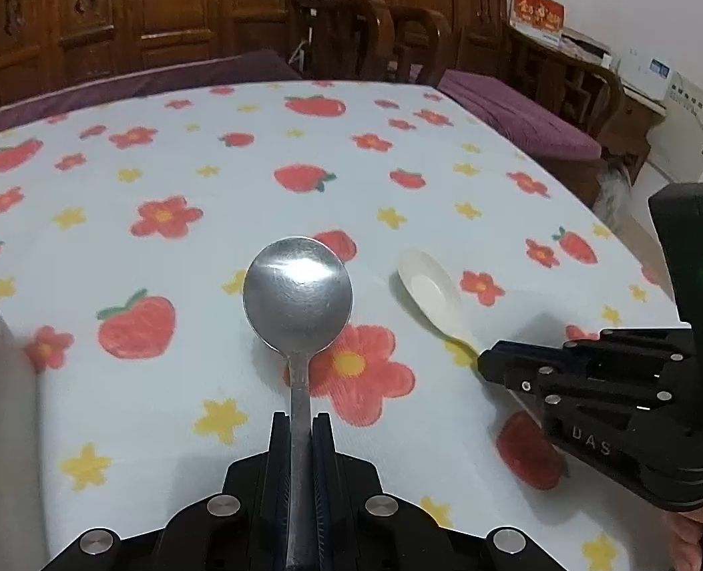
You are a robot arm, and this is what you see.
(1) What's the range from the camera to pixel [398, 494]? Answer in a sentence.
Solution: It's 17.6 centimetres away.
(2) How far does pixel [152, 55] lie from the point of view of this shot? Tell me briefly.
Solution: About 91.3 centimetres from the camera.
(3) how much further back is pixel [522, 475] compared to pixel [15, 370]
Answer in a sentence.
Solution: It's 4.4 centimetres deeper.
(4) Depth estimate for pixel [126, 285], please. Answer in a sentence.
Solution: I'd estimate 23.7 centimetres.
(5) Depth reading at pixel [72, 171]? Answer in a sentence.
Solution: That's 32.6 centimetres.
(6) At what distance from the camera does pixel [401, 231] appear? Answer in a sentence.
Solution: Pixel [401, 231] sits about 32.2 centimetres away.
